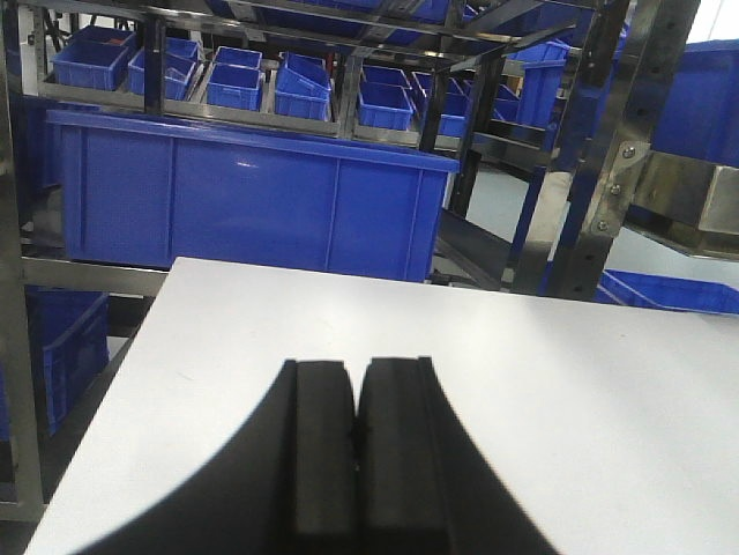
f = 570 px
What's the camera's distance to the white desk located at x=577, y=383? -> 50.8 centimeters.
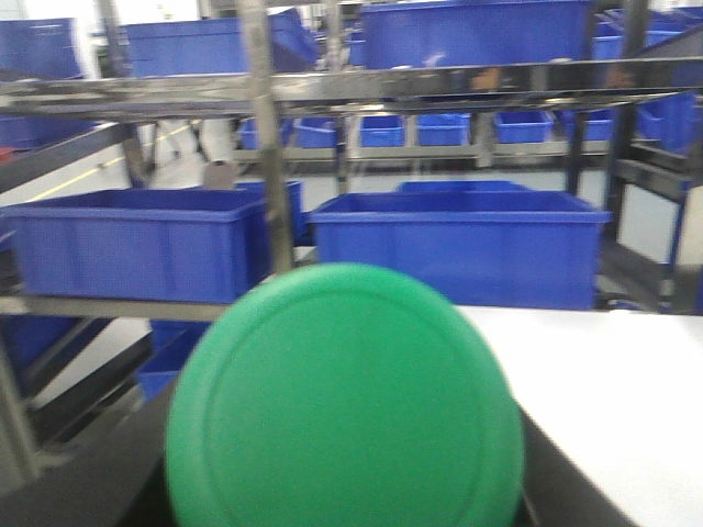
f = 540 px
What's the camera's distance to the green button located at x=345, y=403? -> 6.7 centimeters.
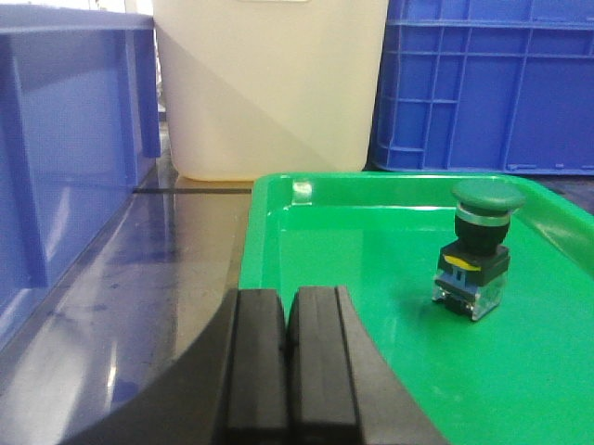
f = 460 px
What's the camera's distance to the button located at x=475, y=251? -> 25.8 centimeters.
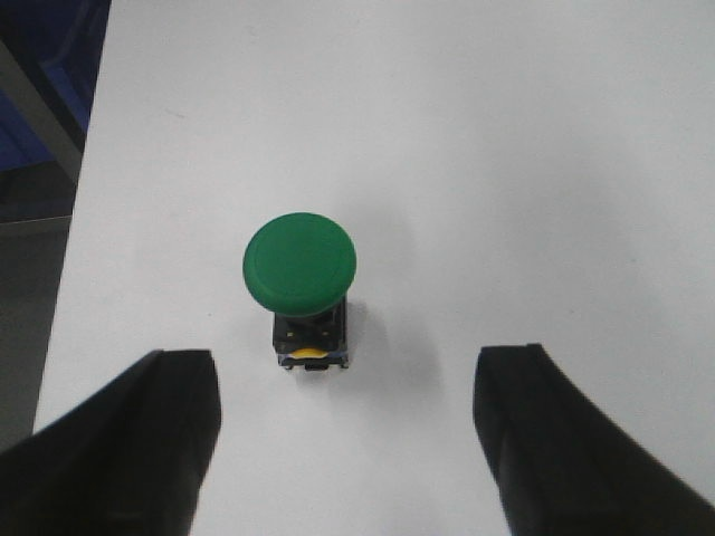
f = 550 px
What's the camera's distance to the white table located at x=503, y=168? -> 28.7 centimeters.
